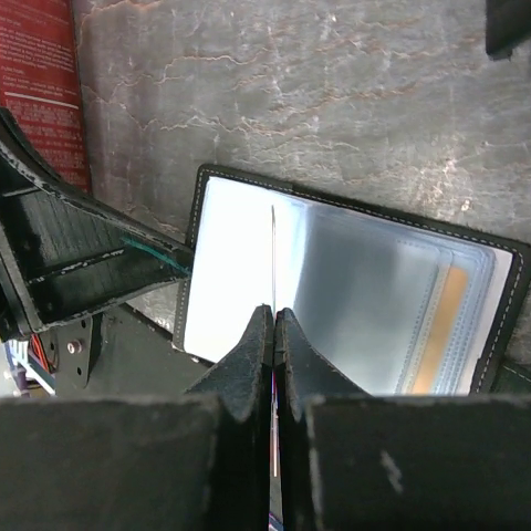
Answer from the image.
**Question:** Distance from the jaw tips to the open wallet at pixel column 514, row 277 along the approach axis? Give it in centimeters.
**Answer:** 1.1 cm more.

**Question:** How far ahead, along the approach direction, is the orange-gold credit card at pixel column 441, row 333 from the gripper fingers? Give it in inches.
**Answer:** 0.2 in forward.

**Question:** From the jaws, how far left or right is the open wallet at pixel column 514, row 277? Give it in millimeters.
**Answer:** That's 84 mm right.

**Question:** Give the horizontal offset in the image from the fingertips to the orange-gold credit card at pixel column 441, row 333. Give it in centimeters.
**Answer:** Roughly 6.5 cm right for the orange-gold credit card at pixel column 441, row 333.

